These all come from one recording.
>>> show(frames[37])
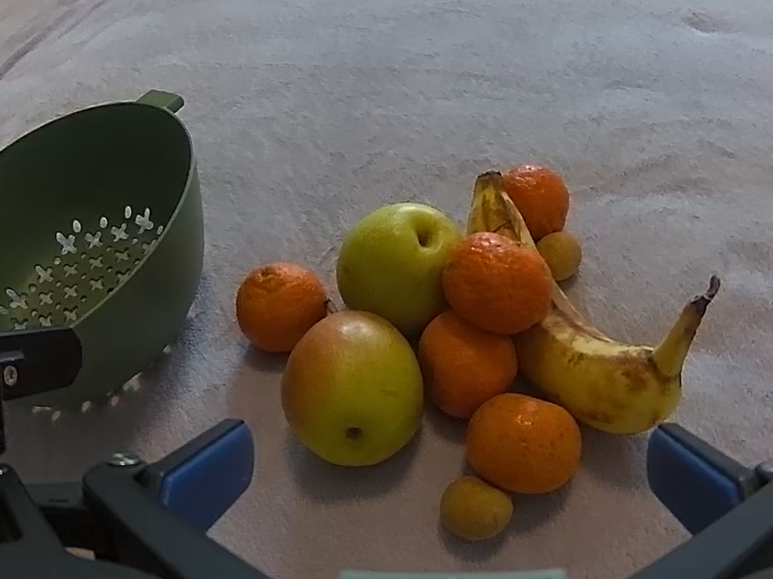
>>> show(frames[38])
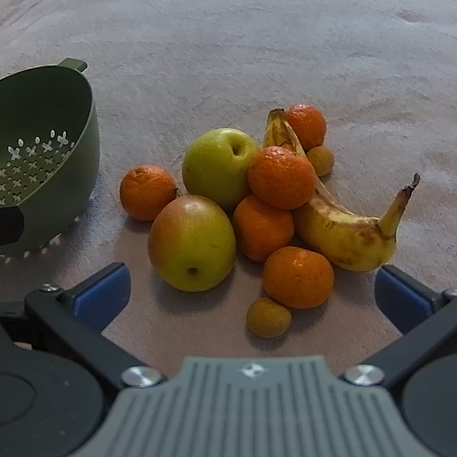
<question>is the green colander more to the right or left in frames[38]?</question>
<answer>Left.</answer>
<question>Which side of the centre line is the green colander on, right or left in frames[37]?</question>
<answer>Left.</answer>
